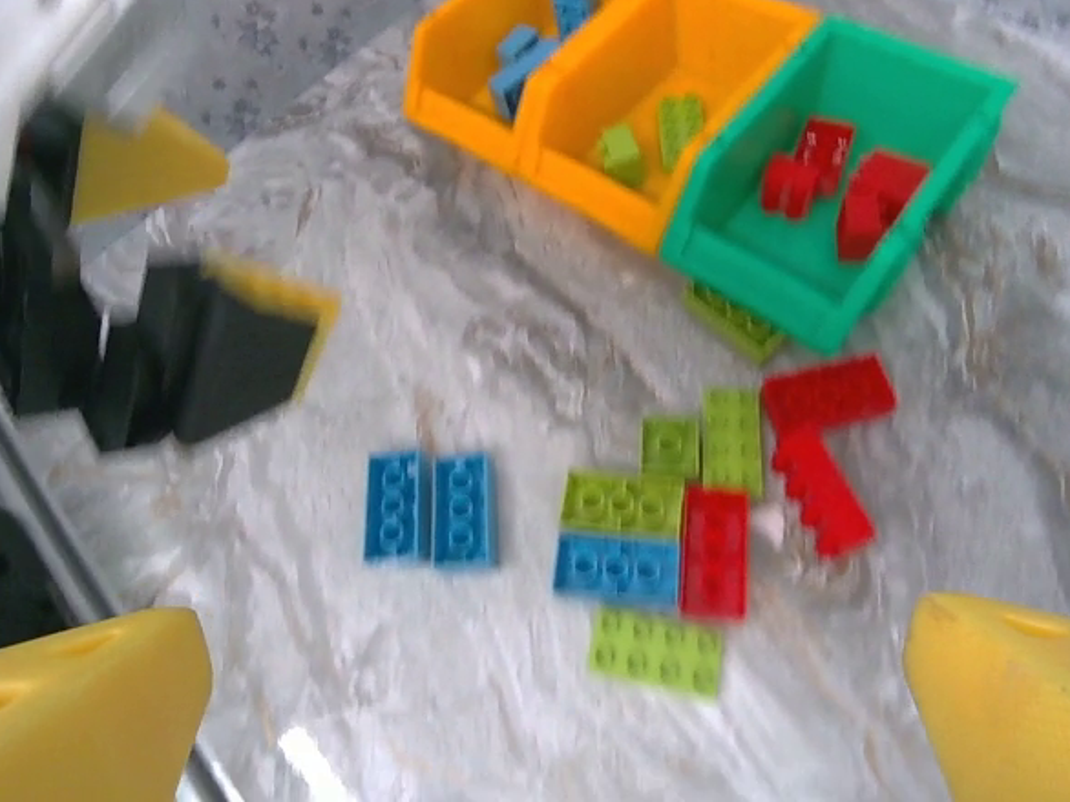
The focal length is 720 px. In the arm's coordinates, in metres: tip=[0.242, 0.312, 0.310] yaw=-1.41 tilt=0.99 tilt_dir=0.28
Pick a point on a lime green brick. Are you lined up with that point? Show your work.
Lime green brick: pixel (669, 453)
Where the gripper would land, going straight down: (667, 745)
Offset right in the picture ≈ 0.016 m
Offset up in the picture ≈ 0.139 m
Picture right, in the arm's axes = (cos(yaw), sin(yaw)) = (cos(-1.41), sin(-1.41)) = (0.160, -0.987)
Picture up, in the arm's axes = (-sin(yaw), cos(yaw)) = (0.987, 0.160)
Move = offset right × picture right + offset up × picture up = 0.016 × (0.160, -0.987) + 0.139 × (0.987, 0.160) = (0.140, 0.006) m
Target = tip + move = (0.242, 0.312) + (0.140, 0.006) = (0.382, 0.318) m
Length of the move = √(0.140² + 0.006²) = 0.140 m
Lined up (within 0.02 m)? 0.140 ≥ 0.02, so no
